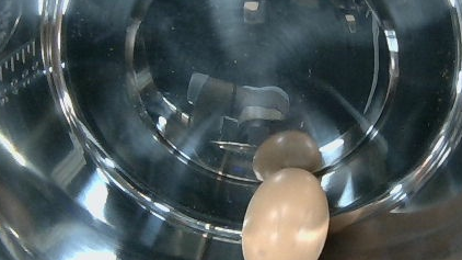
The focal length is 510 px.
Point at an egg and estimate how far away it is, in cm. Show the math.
Pixel: (287, 215)
Opposite edges: (245, 214), (324, 241)
Apparent span = sqrt((324 - 245)^2 + (241 - 214)^2) = 83 px
Real span ≈ 4.1 cm
Distance from the camera = focal length * real span / apparent span = 510 * 4.1 / 83 = 25.2 cm
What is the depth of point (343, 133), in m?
0.290
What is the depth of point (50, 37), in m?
0.247
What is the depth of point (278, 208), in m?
0.248
